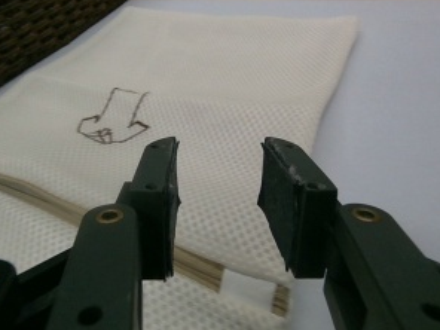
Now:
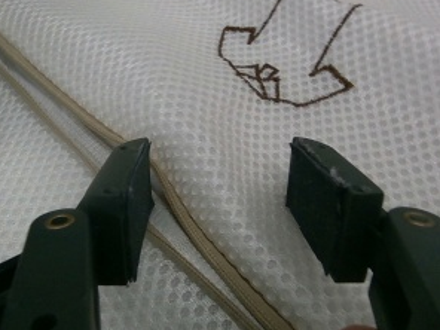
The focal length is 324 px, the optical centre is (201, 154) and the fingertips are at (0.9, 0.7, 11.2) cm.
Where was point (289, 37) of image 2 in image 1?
[116, 114]
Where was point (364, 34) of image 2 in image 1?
[151, 104]
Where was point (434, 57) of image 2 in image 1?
[189, 105]
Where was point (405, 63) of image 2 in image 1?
[175, 111]
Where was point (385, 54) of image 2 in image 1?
[164, 109]
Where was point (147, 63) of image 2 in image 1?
[41, 149]
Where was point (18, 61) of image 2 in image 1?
out of view
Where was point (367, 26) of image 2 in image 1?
[152, 100]
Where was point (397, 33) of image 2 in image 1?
[168, 99]
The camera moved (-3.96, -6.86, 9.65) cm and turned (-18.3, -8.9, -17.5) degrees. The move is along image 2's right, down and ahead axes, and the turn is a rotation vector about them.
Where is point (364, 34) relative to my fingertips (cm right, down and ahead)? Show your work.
Same point in image 1: (151, 104)
Lens distortion: small
Corrected for the turn = (151, 104) rotated by (18.3, 8.9, 17.5) degrees = (235, -16)
Disparity in x = 235 − 364 = -129 px
Pixels from centre = 235 − 201 = 34 px
Depth = (focal length × move right − pixels from centre × move ahead) / disparity = (324 × (-3.96) − 34 × 9.65) / (-129) = (-1283.04 − 328.1) / (-129) = -1611.14 / (-129) = 12.5 cm
Right of the camera = (x − centre x) × depth / focal length = (364 − 201) × 12.5 / 324 = 6.3 cm
Down from the camera = (y − centre y) × depth / focal length = (34 − 154) × 12.5 / 324 = -4.6 cm
Offset = (right, down, depth) − fingertips = (6.3, -4.6, 12.5) − (0.9, 0.7, 11.2) = (5.4, -5.3, 1.3) cm
Would the fingertips close on that exact spot? no
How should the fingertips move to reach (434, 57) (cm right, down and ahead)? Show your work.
Same point in image 1: (189, 105)
Lens distortion: small
Corrected for the turn = (189, 105) rotated by (18.3, 8.9, 17.5) degrees = (275, -3)
Disparity in x = 275 − 434 = -159 px
Pixels from centre = 275 − 201 = 74 px
Depth = (focal length × move right − pixels from centre × move ahead) / disparity = (324 × (-3.96) − 74 × 9.65) / (-159) = (-1283.04 − 714.1) / (-159) = -1997.14 / (-159) = 12.6 cm
Right of the camera = (x − centre x) × depth / focal length = (434 − 201) × 12.6 / 324 = 9.1 cm
Down from the camera = (y − centre y) × depth / focal length = (57 − 154) × 12.6 / 324 = -3.8 cm
Offset = (right, down, depth) − fingertips = (9.1, -3.8, 12.6) − (0.9, 0.7, 11.2) = (8.2, -4.5, 1.4) cm
Would the fingertips close on that exact spot? no
